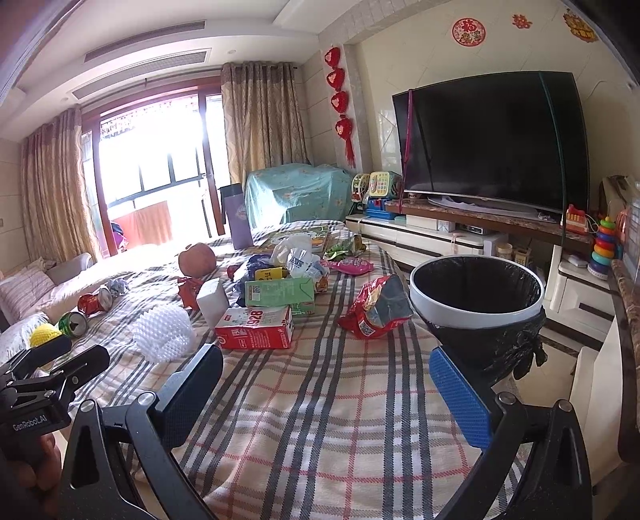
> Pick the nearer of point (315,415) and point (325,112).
point (315,415)
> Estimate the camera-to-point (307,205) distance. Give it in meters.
1.88 m
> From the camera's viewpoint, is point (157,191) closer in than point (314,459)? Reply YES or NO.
NO
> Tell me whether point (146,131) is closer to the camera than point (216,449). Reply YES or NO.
NO
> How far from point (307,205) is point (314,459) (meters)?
1.87 m
